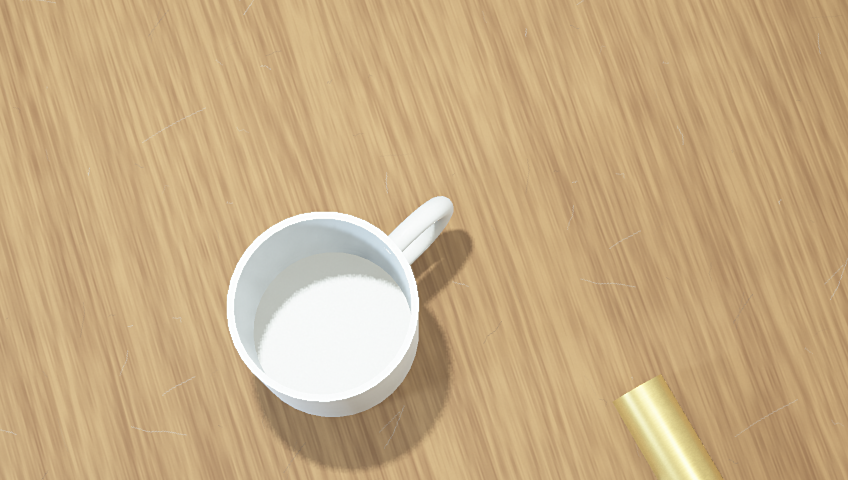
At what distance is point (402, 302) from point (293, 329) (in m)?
0.054

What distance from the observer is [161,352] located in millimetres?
767

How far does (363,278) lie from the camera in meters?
0.770

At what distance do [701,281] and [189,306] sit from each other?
0.823 feet

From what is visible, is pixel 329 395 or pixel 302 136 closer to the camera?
pixel 329 395

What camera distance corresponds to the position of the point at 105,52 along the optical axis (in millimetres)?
796

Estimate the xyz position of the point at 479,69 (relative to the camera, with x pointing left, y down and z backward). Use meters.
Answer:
(-0.028, -0.086, -0.794)

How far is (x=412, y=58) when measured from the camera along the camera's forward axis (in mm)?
795

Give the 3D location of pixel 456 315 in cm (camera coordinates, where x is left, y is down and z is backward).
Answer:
(-1.6, 3.7, -77.1)

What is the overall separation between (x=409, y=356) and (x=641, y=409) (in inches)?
4.47

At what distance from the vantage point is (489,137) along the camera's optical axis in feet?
2.584

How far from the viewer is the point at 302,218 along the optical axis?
69.2cm

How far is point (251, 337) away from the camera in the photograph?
752 millimetres

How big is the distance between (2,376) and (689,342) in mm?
334

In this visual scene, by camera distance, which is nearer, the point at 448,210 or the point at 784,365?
the point at 448,210

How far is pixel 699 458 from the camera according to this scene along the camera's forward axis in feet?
2.407

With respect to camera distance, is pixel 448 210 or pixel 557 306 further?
pixel 557 306

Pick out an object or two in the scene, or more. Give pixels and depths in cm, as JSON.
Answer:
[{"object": "mug", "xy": [332, 307], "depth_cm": 76.7}]
